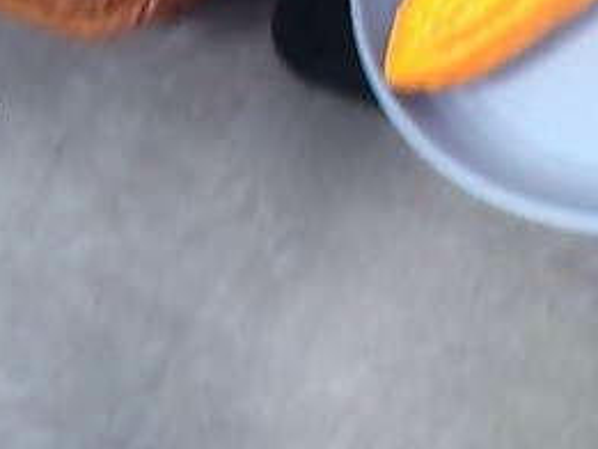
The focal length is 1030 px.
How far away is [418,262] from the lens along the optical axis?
0.350 m

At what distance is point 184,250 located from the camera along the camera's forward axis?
0.393 m

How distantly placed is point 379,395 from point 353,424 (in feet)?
0.043

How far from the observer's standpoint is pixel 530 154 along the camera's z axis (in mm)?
337

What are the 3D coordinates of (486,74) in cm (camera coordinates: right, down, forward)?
(6.3, -5.0, 35.1)

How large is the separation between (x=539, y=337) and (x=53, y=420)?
0.189 metres

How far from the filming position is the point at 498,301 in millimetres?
335

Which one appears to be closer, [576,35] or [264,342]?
[576,35]

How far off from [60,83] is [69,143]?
1.15 inches

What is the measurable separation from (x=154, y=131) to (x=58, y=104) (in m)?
0.053

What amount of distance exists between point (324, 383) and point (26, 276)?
0.143m

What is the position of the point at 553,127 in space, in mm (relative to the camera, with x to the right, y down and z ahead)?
(82, -31, 338)

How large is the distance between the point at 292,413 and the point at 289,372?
0.048 feet

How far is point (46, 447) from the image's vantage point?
393 mm

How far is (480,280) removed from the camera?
33.9cm

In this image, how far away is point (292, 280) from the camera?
0.369 meters

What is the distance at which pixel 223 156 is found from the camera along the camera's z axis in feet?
1.302

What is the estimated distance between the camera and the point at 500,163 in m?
0.334

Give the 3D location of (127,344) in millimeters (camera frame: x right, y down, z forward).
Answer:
(-66, 46, 391)
